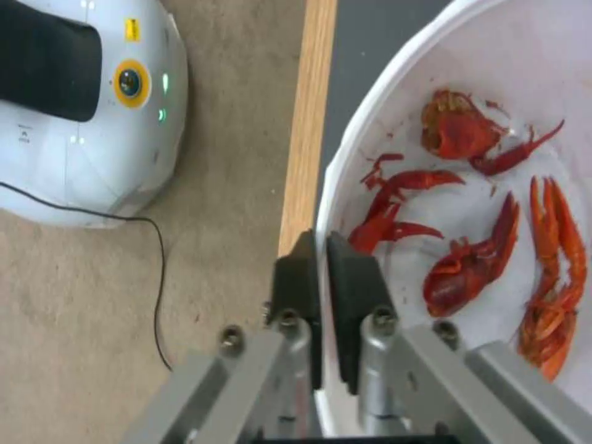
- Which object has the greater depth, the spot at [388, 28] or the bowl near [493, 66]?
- The more distant is the spot at [388, 28].
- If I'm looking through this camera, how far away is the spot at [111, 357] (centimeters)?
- Depth: 104.4 cm.
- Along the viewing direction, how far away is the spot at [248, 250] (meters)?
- About 1.041 m.
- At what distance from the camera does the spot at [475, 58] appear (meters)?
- The spot at [475, 58] sits about 0.162 m away.
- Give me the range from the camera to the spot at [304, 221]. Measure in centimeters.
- Depth: 22.9 cm.
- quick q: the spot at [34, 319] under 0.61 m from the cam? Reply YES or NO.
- NO
